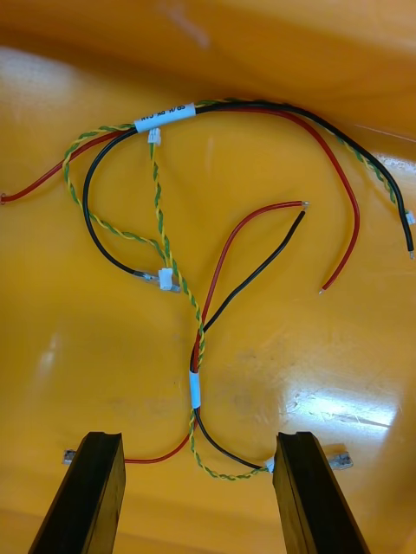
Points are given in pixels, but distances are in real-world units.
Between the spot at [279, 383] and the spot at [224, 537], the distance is 12.7 cm.
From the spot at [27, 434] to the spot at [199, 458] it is 9.9 cm.
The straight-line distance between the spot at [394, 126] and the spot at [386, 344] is 9.8 cm.
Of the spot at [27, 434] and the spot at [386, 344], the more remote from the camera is the spot at [27, 434].
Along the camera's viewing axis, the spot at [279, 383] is 17.4 cm out.
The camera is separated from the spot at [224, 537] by 22.0 cm.
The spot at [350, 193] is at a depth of 13.8 cm.
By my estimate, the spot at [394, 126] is 12.2 cm from the camera.
